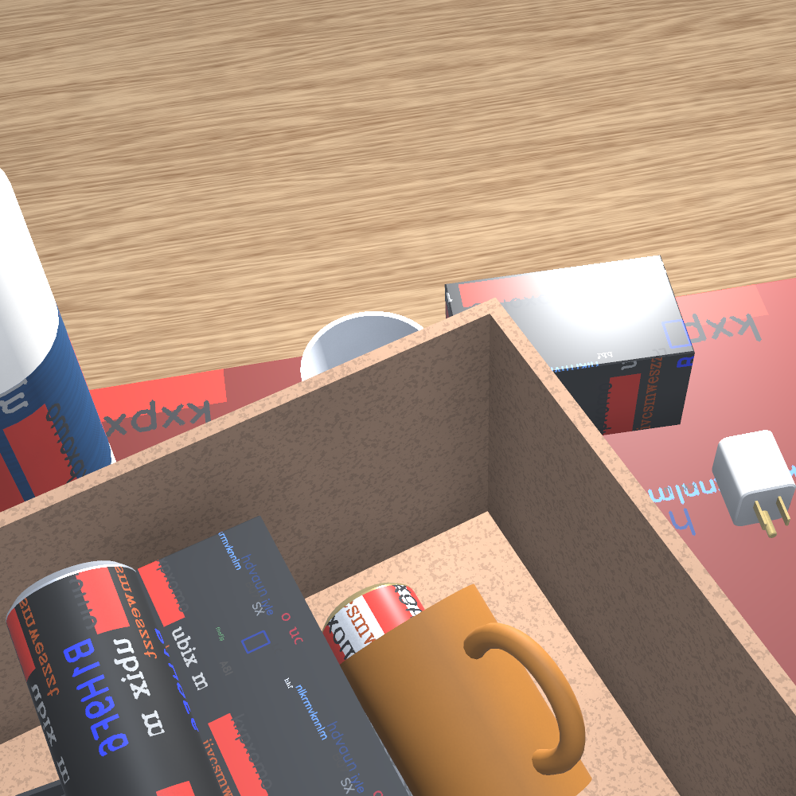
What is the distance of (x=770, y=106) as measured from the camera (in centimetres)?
195.7

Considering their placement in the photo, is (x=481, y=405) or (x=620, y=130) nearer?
(x=481, y=405)

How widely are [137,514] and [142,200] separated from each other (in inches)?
54.10

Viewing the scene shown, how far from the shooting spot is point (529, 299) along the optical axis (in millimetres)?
747

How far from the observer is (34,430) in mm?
642

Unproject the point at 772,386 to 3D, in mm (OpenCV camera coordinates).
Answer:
(220, -7, 786)

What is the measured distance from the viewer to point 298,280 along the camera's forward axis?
1.794 metres

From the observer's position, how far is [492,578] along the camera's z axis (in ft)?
2.345

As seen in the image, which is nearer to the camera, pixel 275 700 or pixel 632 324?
pixel 275 700

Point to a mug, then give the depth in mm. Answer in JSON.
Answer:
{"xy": [470, 705], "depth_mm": 530}

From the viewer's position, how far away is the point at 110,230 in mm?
1867

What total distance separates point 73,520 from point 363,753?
0.518 feet

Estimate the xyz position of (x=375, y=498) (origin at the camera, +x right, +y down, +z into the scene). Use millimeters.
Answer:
(-11, 51, 674)

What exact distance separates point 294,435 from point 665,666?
193mm

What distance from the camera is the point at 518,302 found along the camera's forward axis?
0.746 metres

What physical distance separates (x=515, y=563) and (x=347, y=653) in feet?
0.394

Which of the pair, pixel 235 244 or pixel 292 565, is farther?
pixel 235 244

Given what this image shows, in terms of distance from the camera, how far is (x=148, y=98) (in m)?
2.033
